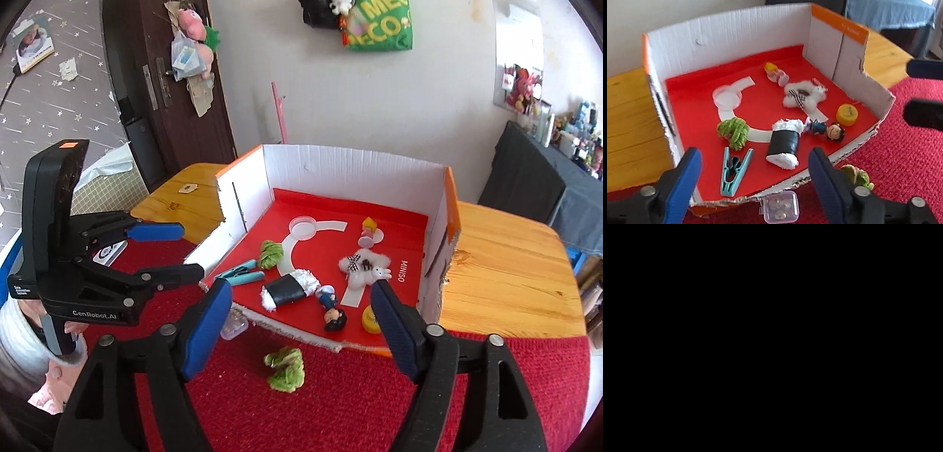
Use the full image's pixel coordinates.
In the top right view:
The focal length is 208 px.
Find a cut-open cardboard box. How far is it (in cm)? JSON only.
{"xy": [720, 39], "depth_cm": 30.2}
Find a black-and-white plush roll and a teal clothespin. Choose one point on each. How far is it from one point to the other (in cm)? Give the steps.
Black-and-white plush roll: pixel (784, 142), depth ≈ 22.1 cm
Teal clothespin: pixel (735, 174), depth ≈ 20.1 cm
Difference across the image ≈ 6.0 cm
Depth difference = 22.1 - 20.1 = 2.0 cm
Straight-line distance = √(difference across the image² + depth difference²) = √(6.0² + 2.0²) = 6.3 cm
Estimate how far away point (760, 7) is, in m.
0.301
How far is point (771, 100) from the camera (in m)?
0.306
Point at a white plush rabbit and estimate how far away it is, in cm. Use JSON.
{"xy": [805, 96], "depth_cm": 28.7}
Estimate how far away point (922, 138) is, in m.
0.245
